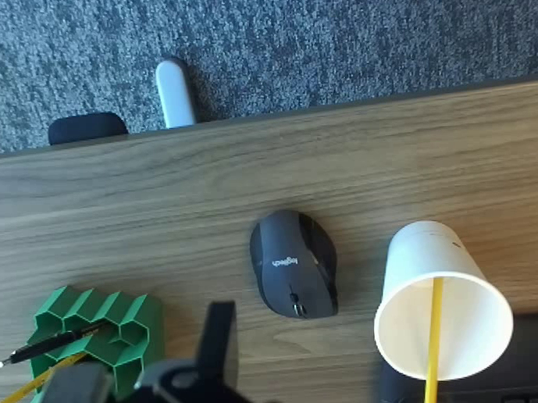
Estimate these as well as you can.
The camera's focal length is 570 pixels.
Question: Of the white paper cup and the dark computer mouse, how many sit further left in the photo than the dark computer mouse: one or none?
[A] none
[B] one
Answer: [A]

Question: Which way, left or right, should the white paper cup be pushed, as seen from the camera, to bring it to the middle of the picture?
[A] right
[B] left
Answer: [B]

